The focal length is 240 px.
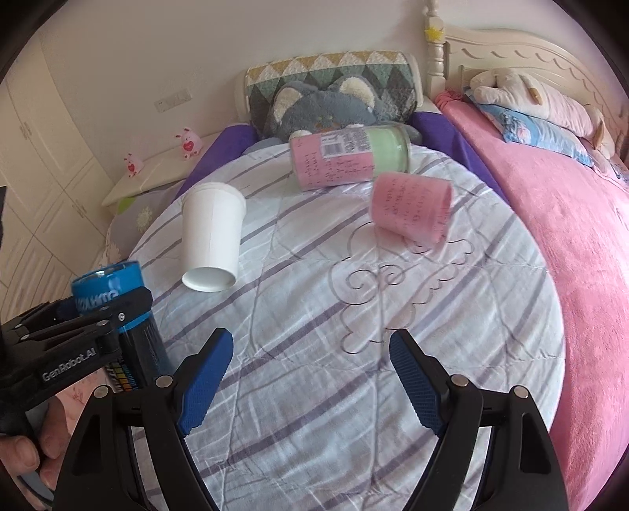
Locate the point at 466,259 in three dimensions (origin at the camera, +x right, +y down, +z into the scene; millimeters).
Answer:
(148, -9, 197)

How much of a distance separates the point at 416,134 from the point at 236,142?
2.058 ft

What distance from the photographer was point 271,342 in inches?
7.55

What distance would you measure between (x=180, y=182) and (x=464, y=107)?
1268mm

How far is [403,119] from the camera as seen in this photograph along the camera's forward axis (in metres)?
0.739

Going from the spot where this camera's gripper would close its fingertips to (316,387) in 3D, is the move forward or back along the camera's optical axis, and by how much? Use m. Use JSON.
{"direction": "forward", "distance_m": 0.036}

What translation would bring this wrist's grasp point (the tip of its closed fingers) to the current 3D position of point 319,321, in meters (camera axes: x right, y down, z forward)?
(0.006, 0.006, 0.066)

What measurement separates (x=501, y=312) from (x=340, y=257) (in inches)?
6.31

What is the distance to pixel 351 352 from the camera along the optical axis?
0.175 metres

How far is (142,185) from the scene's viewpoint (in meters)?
1.020

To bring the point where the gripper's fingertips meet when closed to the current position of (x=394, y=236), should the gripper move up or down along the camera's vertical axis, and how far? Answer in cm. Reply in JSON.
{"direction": "up", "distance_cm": 6.9}

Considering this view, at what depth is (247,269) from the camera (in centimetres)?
23.9

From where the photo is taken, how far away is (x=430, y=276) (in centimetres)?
19.6

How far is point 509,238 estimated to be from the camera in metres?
0.197

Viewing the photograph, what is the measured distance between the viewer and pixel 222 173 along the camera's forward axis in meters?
0.359

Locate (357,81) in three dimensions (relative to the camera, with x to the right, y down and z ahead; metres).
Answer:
(0.164, -0.655, 0.649)

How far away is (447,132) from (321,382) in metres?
0.782

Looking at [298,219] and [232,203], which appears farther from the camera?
[298,219]

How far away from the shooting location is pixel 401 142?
0.230 metres

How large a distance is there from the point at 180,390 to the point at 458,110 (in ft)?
3.677

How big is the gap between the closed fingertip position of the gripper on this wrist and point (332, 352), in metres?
0.059

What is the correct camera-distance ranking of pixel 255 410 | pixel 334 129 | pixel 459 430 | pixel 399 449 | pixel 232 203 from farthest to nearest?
pixel 334 129
pixel 232 203
pixel 255 410
pixel 399 449
pixel 459 430

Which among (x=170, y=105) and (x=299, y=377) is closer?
(x=299, y=377)

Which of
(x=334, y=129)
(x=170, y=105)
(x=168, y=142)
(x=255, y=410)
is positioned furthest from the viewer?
(x=168, y=142)

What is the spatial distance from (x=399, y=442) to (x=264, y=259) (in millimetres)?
203

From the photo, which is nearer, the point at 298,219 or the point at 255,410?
the point at 255,410

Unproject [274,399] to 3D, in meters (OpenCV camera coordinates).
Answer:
(-0.027, 0.099, 0.165)
